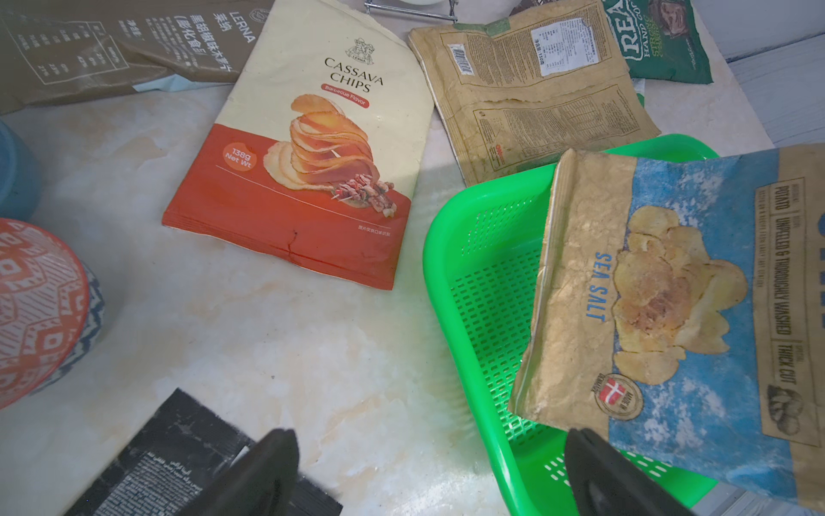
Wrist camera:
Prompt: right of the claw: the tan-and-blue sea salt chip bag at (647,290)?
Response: Yes

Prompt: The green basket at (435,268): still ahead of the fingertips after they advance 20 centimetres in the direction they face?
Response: No

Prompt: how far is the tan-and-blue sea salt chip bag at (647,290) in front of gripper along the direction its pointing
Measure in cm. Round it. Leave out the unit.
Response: 13

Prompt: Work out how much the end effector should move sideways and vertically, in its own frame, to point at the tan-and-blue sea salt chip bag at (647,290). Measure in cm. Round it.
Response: right by 17, down by 2

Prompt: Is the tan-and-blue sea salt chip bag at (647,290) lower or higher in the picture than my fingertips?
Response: Higher

